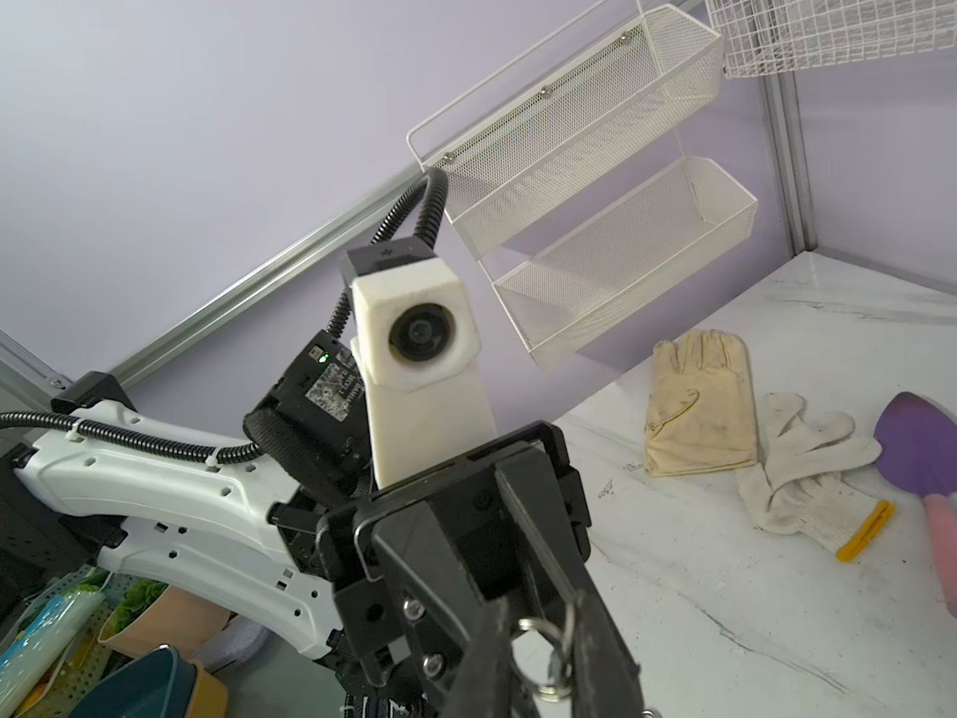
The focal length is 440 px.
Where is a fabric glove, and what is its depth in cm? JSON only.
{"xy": [700, 413], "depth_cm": 58.2}
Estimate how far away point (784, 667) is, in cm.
35.8
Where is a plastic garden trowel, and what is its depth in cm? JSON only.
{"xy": [924, 462], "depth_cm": 40.7}
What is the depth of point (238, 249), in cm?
54.9
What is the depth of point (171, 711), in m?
0.54
